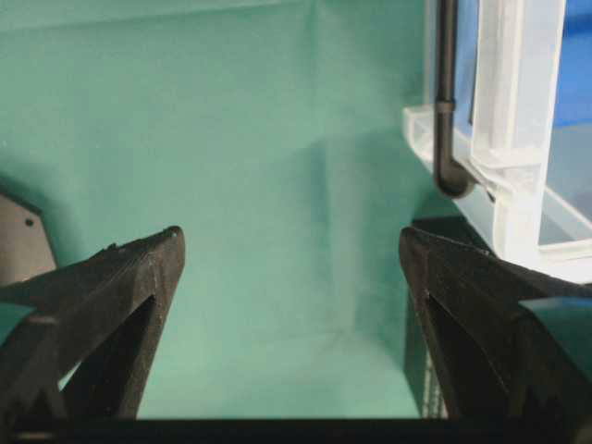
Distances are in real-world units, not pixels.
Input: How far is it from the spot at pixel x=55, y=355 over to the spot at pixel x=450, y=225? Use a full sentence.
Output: The spot at pixel x=55, y=355 and the spot at pixel x=450, y=225 are 14.0 inches apart.
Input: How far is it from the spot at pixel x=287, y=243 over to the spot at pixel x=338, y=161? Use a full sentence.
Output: The spot at pixel x=287, y=243 and the spot at pixel x=338, y=161 are 2.7 inches apart.
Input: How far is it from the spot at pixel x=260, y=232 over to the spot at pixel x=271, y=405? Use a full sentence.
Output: The spot at pixel x=260, y=232 and the spot at pixel x=271, y=405 are 6.4 inches apart.
